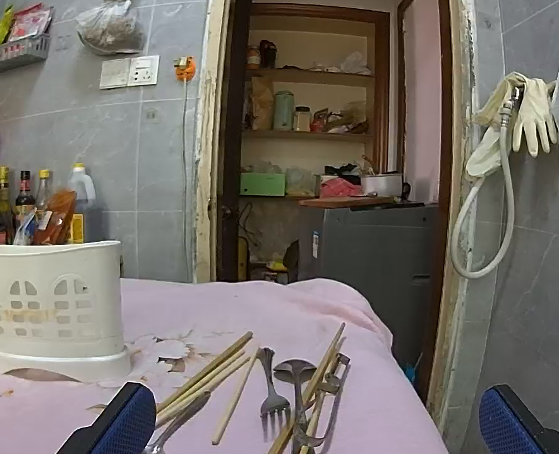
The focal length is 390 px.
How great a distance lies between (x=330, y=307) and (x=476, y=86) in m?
0.840

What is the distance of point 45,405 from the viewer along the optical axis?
272 millimetres

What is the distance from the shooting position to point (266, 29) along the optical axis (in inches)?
88.91

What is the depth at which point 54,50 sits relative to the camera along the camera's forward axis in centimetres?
94.5

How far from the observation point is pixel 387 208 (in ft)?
4.524

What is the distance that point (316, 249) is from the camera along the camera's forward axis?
1438 millimetres

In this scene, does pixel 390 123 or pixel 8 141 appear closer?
pixel 8 141

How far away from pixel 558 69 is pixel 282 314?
33.17 inches

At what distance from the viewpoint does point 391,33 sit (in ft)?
6.859

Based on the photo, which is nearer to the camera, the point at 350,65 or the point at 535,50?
the point at 535,50

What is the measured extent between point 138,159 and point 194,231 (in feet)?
0.819

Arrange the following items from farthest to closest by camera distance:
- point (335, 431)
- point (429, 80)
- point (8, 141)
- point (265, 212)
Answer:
point (265, 212)
point (429, 80)
point (8, 141)
point (335, 431)

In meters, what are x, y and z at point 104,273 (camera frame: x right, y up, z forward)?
(-0.164, -0.039, 0.335)

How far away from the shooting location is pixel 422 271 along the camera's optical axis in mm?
1416

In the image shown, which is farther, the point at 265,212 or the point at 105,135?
the point at 265,212

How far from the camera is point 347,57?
226.1 centimetres

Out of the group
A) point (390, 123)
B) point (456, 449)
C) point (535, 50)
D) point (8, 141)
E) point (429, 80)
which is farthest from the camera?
point (390, 123)

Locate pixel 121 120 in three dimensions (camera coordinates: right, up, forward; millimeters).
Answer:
(-430, 295, 971)

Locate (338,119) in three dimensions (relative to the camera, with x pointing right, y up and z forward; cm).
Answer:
(34.9, 66.1, 228.2)

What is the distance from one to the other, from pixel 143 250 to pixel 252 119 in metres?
1.435

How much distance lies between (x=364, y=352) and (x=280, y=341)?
10.2cm

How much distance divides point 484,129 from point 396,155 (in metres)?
1.147

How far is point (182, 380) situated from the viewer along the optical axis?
34.6cm
